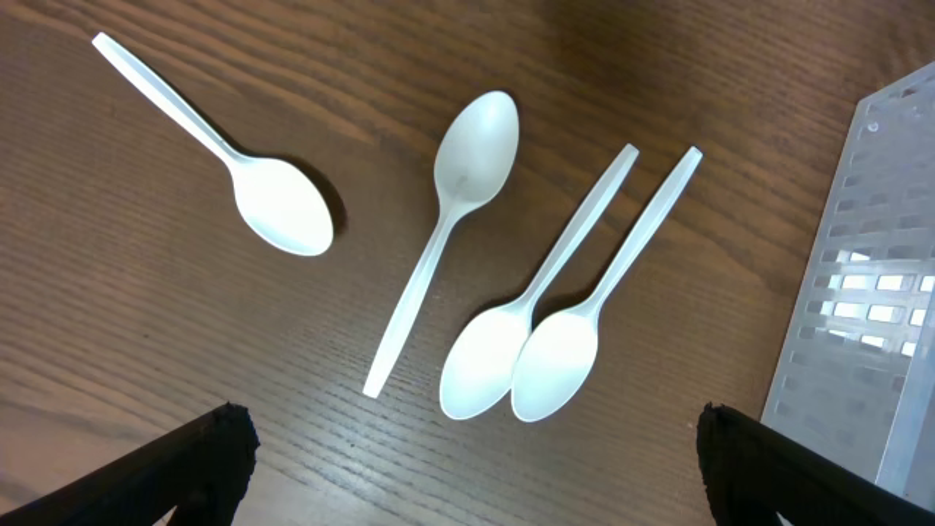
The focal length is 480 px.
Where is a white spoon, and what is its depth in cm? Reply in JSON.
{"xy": [560, 349], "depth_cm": 23.9}
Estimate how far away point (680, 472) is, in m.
0.251
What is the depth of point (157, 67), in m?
0.247
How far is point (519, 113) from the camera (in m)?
0.250
